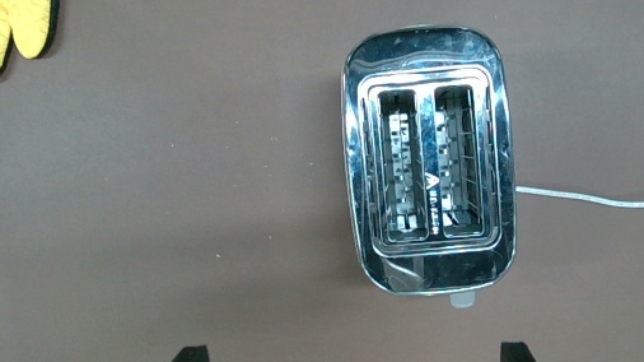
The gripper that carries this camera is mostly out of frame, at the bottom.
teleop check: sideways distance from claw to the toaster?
right by 5.1 centimetres
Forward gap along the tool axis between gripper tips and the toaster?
about 29.8 centimetres
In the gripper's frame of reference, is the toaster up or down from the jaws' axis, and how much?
up by 2.7 centimetres
